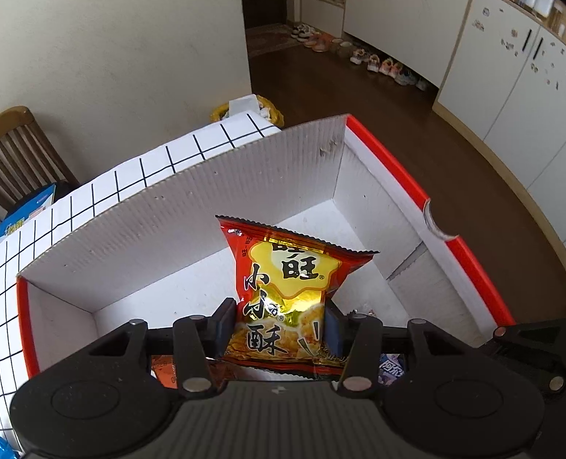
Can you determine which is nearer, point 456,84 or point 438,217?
point 438,217

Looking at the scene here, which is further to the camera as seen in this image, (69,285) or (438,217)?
(438,217)

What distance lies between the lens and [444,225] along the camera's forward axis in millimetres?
1127

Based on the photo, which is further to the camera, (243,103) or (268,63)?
(268,63)

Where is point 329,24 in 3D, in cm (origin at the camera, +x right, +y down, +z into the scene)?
(41.4, -179.7, 186.9)

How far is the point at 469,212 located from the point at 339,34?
177.9cm

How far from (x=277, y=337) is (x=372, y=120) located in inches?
63.45

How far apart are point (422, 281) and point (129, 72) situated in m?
1.01

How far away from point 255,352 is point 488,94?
5.654 ft

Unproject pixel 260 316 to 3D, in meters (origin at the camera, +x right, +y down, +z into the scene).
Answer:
(-0.011, 0.044, 0.133)

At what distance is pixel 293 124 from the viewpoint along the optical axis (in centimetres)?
144.8

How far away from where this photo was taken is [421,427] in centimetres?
4.0

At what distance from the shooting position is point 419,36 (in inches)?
49.13

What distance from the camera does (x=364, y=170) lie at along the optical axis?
0.20 metres

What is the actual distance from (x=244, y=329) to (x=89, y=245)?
0.12 m

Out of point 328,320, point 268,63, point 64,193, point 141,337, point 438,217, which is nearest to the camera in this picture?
point 141,337

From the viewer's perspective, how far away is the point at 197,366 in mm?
66

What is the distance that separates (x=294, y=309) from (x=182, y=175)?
10.5cm

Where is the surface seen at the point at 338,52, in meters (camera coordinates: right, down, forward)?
(0.447, -1.431, 1.840)

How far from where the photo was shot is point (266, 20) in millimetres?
2130

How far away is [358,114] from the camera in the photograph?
1.50 meters

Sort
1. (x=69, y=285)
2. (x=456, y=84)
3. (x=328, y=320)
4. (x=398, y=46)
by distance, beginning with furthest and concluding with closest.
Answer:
(x=398, y=46) > (x=456, y=84) > (x=69, y=285) > (x=328, y=320)

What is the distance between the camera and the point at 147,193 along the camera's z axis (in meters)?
0.16
